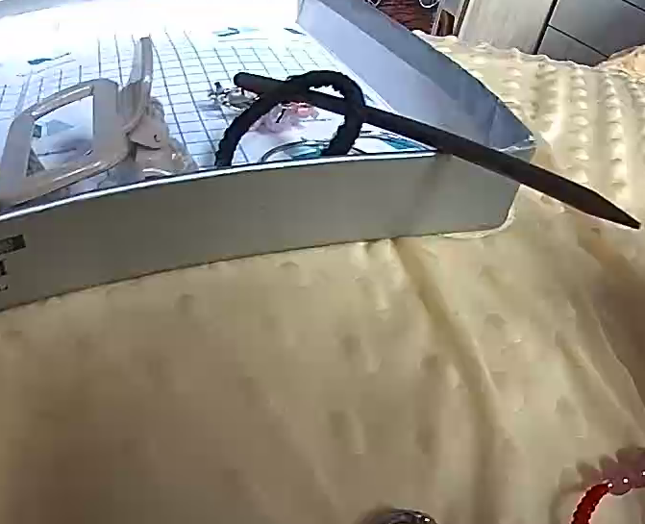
Question: Find the depth of the spot at pixel column 581, row 516.
Options: 162 millimeters | 116 millimeters
Answer: 116 millimeters

Question: Now find how far the spot at pixel column 547, row 477 is from the spot at pixel column 27, row 213.
Options: 78 millimeters | 26 millimeters | 137 millimeters | 45 millimeters
Answer: 137 millimeters

Question: Estimate the camera's range to the spot at pixel column 224, row 206.
Options: 262 millimeters | 456 millimeters | 151 millimeters
Answer: 151 millimeters

Question: what depth is the spot at pixel column 547, row 477 at
Options: 124 millimeters | 62 millimeters
Answer: 124 millimeters

